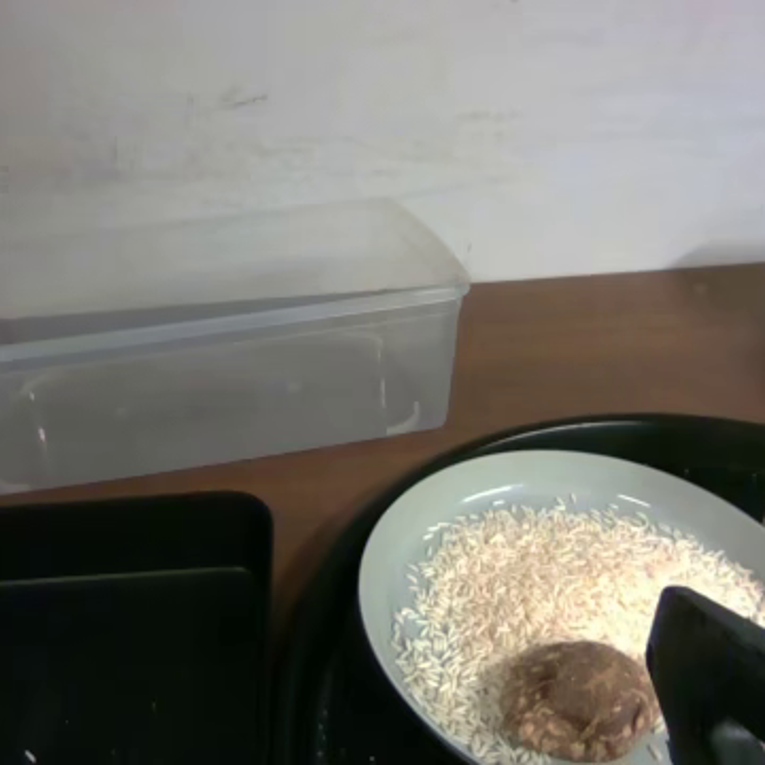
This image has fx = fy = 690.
Please say distance from gripper finger tip until the tub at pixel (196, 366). [cm] Format: JSON -> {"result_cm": 27.8}
